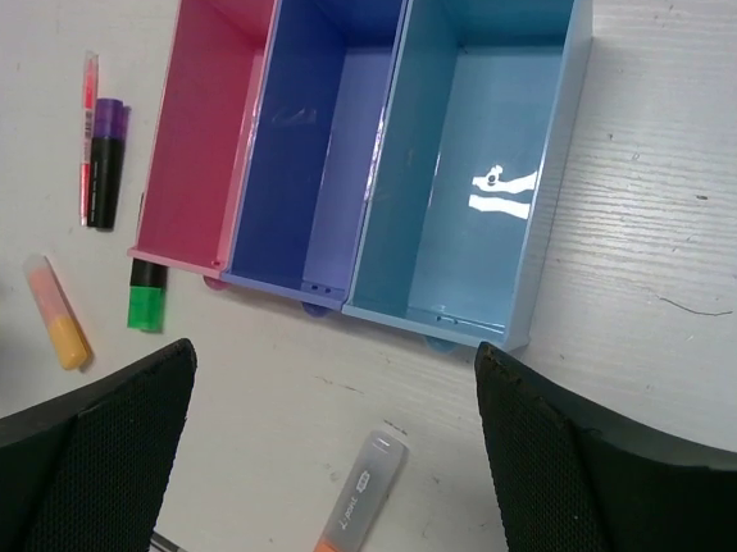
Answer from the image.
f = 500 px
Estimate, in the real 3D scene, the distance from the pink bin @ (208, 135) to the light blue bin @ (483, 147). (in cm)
17.8 centimeters.

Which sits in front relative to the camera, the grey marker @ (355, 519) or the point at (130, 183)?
The grey marker @ (355, 519).

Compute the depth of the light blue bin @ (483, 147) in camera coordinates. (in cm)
28.0 centimeters.

